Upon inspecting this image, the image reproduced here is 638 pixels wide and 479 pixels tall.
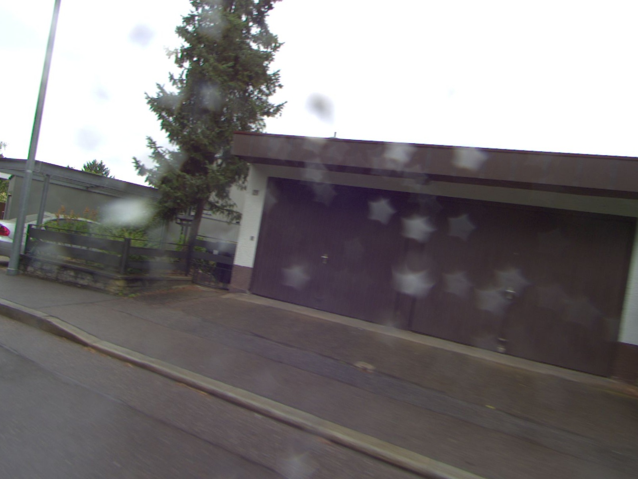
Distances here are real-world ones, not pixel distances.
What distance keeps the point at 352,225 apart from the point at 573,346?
12.6ft

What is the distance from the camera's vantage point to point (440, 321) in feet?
21.3

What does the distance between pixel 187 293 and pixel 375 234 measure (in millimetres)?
3756

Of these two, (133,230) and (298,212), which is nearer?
(298,212)

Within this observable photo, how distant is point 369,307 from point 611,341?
3.56m

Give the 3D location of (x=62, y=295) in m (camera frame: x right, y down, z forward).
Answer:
(-4.31, 0.90, 6.51)

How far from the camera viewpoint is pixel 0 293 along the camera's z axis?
619cm

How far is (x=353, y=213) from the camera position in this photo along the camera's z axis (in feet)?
23.5

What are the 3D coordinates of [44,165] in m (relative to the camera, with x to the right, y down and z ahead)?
(-6.13, -1.59, 8.75)

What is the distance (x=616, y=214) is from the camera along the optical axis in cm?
581

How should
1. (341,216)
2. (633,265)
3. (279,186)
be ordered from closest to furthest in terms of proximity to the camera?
(633,265) → (341,216) → (279,186)

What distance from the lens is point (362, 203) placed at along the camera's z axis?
7.15m

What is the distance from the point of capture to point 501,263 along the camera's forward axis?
627 centimetres

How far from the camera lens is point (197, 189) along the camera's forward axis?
26.1 ft

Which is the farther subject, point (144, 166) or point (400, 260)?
point (144, 166)

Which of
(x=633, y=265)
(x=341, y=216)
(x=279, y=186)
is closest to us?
(x=633, y=265)

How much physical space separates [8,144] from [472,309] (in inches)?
2572

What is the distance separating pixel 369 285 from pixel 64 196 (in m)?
10.9

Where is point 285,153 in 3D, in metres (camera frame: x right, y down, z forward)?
(-0.60, -1.46, 7.03)

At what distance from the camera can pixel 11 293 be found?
625 centimetres

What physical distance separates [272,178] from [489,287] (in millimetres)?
4363

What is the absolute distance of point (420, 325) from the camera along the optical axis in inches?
260
